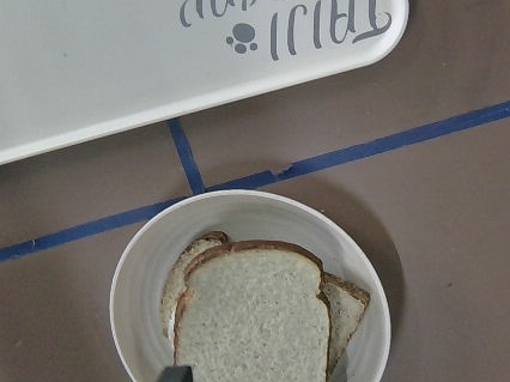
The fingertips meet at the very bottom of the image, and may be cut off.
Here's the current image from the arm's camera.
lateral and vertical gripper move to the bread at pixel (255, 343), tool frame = 0.055 meters left / 0.078 meters down
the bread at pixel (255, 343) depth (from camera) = 0.372 meters
